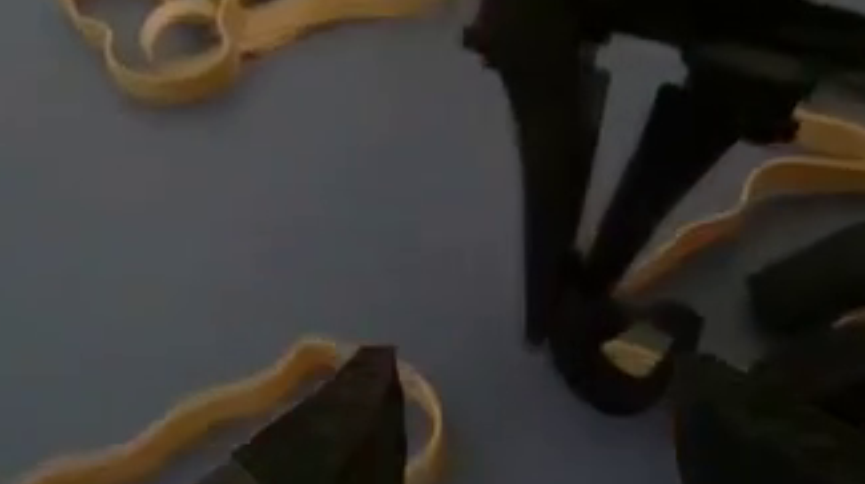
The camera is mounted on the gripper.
What lateral offset do the fingertips have to make up to be aligned with the strip seen at (110, 469)? Answer in cm.

11.2 to the left

need the TCP aimed at the strip seen at (110, 469), camera frame up or down?

down

